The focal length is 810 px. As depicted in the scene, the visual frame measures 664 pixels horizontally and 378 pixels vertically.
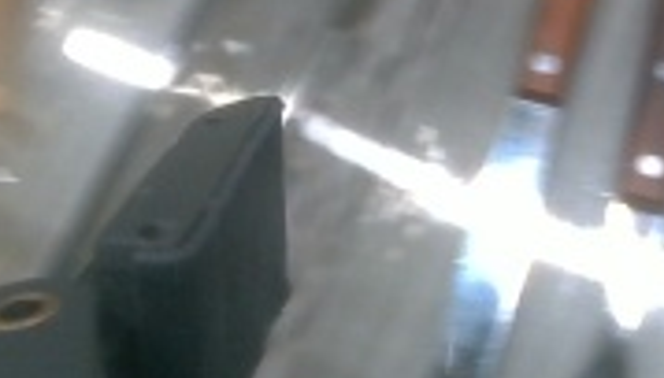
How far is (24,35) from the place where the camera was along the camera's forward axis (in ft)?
0.88

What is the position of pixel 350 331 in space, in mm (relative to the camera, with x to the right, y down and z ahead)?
(6, 37, 219)

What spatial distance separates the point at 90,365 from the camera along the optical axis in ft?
0.21

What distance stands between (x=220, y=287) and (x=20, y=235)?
0.619ft

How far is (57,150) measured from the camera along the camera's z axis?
0.25 metres

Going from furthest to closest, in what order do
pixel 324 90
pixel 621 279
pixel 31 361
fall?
pixel 621 279, pixel 324 90, pixel 31 361

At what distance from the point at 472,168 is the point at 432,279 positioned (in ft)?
0.11

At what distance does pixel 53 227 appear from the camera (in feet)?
0.81

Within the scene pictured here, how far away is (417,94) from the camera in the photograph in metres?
0.22

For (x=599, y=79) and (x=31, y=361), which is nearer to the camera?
(x=31, y=361)

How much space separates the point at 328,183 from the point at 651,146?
0.09 metres

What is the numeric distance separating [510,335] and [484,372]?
0.038 feet

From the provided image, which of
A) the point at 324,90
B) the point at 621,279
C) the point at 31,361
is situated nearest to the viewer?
the point at 31,361

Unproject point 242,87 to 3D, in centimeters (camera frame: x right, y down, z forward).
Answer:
(-2.1, -2.5, 19.6)

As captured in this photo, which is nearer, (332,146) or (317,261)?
(332,146)

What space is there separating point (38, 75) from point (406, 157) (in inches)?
4.76

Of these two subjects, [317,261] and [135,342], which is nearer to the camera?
[135,342]

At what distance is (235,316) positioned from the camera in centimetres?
8.2

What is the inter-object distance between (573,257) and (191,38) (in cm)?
11.4

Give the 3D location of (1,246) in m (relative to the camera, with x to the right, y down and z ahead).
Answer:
(-0.094, 0.016, 0.249)

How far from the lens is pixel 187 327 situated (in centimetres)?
7.2

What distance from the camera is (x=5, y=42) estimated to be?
10.62 inches

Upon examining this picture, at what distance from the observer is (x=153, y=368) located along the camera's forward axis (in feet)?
0.24
